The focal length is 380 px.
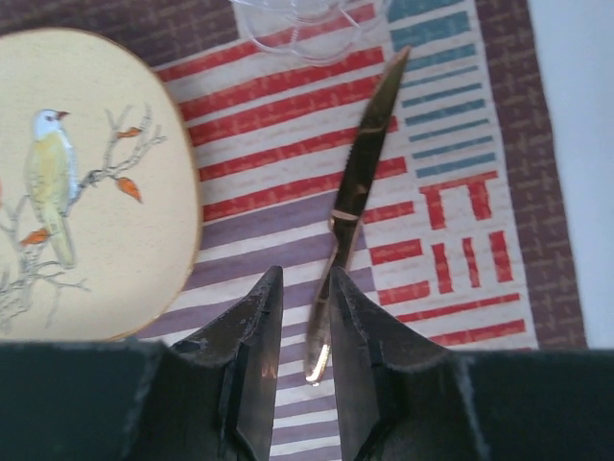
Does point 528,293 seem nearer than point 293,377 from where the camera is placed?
Yes

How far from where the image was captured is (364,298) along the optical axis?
106 mm

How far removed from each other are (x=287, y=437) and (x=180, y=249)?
0.145 metres

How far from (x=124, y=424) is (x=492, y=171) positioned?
0.235 m

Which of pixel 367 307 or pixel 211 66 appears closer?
pixel 367 307

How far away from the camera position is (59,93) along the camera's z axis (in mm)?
238

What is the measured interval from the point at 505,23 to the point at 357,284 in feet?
0.580

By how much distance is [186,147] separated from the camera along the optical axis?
21.4 centimetres

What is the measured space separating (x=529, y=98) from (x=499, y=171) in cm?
4.5

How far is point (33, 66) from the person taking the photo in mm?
232

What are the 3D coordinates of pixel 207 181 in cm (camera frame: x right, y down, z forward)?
(-6.6, -3.2, 24.3)

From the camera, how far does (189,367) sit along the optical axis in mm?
40

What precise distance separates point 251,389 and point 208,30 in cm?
23.5

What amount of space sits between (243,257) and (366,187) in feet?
0.297

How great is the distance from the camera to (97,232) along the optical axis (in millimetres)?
247

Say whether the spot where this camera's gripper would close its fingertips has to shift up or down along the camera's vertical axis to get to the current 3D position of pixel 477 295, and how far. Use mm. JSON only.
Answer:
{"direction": "down", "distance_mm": 23}

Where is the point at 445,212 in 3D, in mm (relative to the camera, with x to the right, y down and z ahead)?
(83, -11, 228)

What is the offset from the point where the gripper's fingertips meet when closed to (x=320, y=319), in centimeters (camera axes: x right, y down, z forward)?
(0.9, 4.0, 9.3)

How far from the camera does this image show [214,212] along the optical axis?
0.799ft

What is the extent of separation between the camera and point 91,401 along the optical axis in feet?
0.102

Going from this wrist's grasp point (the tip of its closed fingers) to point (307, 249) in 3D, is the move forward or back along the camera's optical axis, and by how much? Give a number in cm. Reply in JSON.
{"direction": "forward", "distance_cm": 9.0}

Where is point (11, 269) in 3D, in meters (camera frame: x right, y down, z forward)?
(-0.205, 0.027, 0.254)

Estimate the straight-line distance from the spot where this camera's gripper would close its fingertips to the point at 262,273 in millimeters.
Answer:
99

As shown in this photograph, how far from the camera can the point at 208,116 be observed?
239 mm

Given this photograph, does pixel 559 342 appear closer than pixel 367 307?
No
